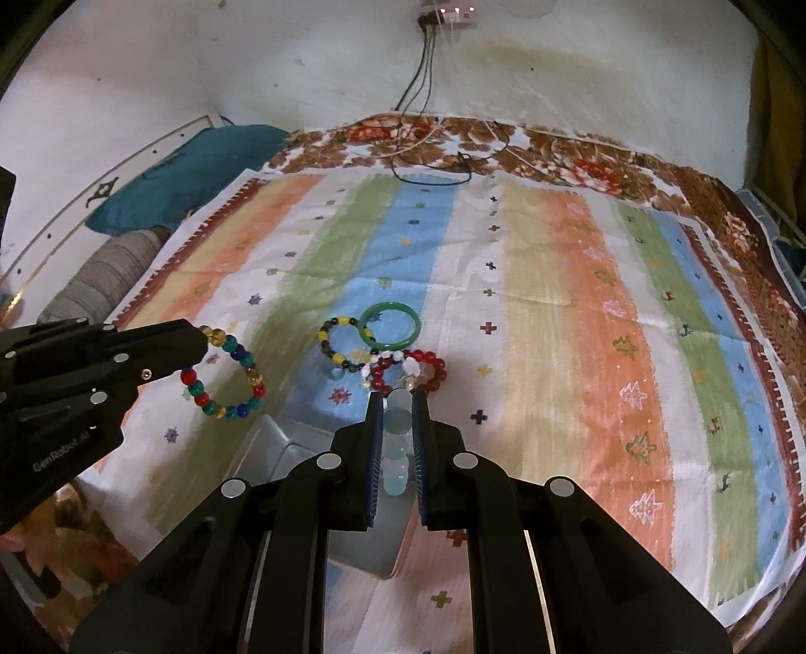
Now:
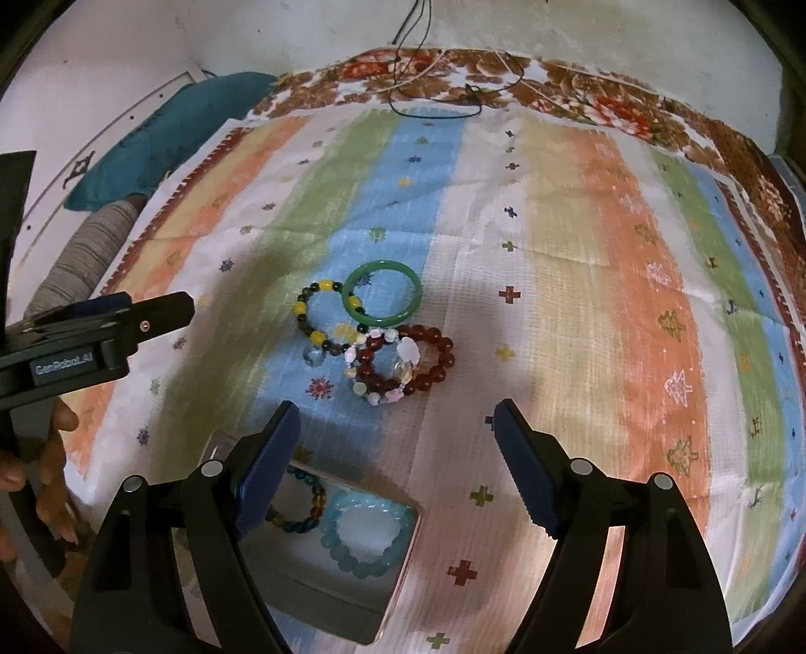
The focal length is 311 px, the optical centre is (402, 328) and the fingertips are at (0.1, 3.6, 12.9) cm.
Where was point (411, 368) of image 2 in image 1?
[413, 380]
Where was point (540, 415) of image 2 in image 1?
[512, 416]
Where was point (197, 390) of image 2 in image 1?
[229, 397]
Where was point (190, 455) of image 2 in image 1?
[220, 451]
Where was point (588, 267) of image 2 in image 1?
[552, 306]
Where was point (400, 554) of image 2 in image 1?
[407, 507]
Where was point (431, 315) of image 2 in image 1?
[428, 343]
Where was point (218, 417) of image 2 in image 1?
[249, 419]
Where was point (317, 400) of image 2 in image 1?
[338, 404]
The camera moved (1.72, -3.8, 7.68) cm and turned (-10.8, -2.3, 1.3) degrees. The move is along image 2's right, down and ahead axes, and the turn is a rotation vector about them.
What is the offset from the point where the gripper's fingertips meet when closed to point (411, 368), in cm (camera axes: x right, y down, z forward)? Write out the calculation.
In image 1: (413, 380)
Lens distortion: small
Corrected for the turn = (413, 380) rotated by (10.8, 2.3, -1.3) degrees = (426, 321)
Parallax in y = 321 - 368 = -47 px
Pixels from centre = 321 - 328 = -7 px
Depth = (focal length * move down - pixels from centre * move ahead) / parallax = (311 * (-3.8) - (-7) * 7.68) / (-47) = (-1181.8 - (-53.76)) / (-47) = -1128.04 / (-47) = 24.0 cm
Right of the camera = (x - centre x) * depth / focal length = (411 - 402) * 24.0 / 311 = 0.7 cm
Down from the camera = (y - centre y) * depth / focal length = (368 - 328) * 24.0 / 311 = 3.1 cm
Offset = (right, down, depth) - fingertips = (0.7, 3.1, 24.0) - (0.1, 3.6, 12.9) = (0.6, -0.5, 11.1) cm
Would the fingertips close on that exact spot? no
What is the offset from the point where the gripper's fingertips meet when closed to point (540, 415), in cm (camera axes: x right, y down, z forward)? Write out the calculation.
In image 1: (512, 416)
Lens distortion: significant, but it mostly cancels in the depth
Corrected for the turn = (512, 416) rotated by (10.8, 2.3, -1.3) degrees = (524, 353)
Parallax in y = 353 - 415 = -62 px
Pixels from centre = 353 - 328 = 25 px
Depth = (focal length * move down - pixels from centre * move ahead) / parallax = (311 * (-3.8) - 25 * 7.68) / (-62) = (-1181.8 - 192) / (-62) = -1373.8 / (-62) = 22.2 cm
Right of the camera ≈ 10.9 cm
Down from the camera ≈ 6.8 cm
Offset = (right, down, depth) - fingertips = (10.9, 6.8, 22.2) - (0.1, 3.6, 12.9) = (10.8, 3.2, 9.3) cm
Would the fingertips close on that exact spot? no
